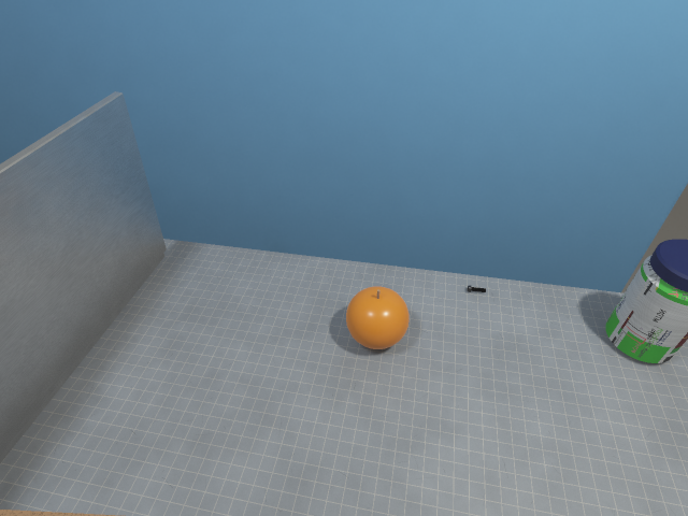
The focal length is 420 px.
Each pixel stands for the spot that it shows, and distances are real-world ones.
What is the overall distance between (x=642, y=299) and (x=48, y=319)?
0.514 metres

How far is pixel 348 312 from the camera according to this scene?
40.5cm

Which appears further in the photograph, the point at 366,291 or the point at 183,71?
the point at 183,71

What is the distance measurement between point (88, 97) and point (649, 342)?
820 millimetres

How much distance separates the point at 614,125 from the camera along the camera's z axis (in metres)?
0.551

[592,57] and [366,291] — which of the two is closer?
[366,291]

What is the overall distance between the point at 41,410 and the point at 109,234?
0.168 m

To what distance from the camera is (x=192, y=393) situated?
39.1 cm

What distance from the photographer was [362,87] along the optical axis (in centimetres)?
58.3

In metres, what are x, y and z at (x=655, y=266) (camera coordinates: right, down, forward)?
(0.261, 0.007, 0.355)

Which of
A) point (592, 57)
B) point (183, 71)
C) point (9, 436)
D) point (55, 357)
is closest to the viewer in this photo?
point (9, 436)

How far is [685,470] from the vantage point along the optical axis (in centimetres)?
33.1

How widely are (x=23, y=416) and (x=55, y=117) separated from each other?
22.25 inches

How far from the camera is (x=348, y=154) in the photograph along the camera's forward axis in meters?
0.657

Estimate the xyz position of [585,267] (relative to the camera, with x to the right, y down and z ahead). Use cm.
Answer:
(40.5, 1.5, 71.1)

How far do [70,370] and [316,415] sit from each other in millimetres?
243

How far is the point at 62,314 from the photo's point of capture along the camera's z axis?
38.0 cm

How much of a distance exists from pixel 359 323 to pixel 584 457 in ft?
0.692

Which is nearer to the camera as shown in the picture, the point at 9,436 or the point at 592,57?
the point at 9,436

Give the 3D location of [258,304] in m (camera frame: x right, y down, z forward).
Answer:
(-0.095, 0.052, 0.470)

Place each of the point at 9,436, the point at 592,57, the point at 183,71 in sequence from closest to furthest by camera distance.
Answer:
the point at 9,436 → the point at 592,57 → the point at 183,71

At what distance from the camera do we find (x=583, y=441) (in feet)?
1.148

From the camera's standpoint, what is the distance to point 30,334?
13.73 inches
